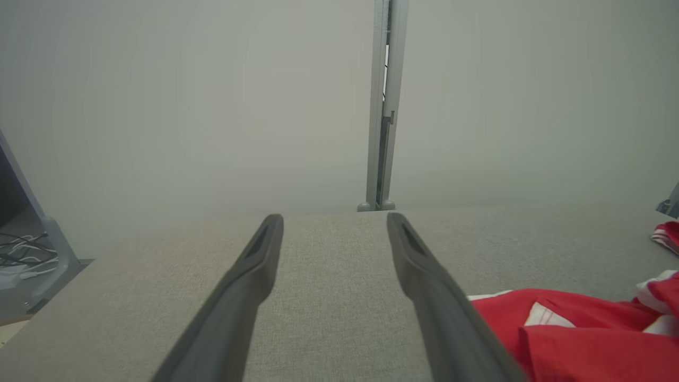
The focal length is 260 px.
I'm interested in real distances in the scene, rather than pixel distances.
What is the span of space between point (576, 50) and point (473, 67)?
0.267 meters

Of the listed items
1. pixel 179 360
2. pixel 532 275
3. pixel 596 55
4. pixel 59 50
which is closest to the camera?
pixel 179 360

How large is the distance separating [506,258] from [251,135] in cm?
61.8

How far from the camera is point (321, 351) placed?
24.0 cm

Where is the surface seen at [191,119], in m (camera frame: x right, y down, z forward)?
(-0.372, -0.213, 0.649)

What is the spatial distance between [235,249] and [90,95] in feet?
1.952

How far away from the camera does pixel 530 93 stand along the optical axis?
0.670 metres

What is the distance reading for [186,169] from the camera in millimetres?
711

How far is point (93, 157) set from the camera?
2.216 feet

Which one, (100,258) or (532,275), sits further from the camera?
(100,258)

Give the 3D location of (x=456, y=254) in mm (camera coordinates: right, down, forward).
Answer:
(162, 70, 359)

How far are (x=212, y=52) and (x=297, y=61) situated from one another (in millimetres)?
193

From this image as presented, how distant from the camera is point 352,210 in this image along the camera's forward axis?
0.810 metres

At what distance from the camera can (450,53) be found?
2.049 ft

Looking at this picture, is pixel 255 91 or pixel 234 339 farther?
pixel 255 91

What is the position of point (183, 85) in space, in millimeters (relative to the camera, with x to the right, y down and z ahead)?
(-373, -284, 612)

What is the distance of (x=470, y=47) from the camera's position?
0.619m

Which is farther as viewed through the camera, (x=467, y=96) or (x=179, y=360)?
(x=467, y=96)

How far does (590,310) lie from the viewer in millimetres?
242

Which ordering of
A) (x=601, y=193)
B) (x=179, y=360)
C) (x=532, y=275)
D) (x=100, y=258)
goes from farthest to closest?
(x=601, y=193) → (x=100, y=258) → (x=532, y=275) → (x=179, y=360)

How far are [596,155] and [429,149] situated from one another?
0.521 metres

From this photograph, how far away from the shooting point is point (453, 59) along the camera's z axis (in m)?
0.631

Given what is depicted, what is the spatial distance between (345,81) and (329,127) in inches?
4.61
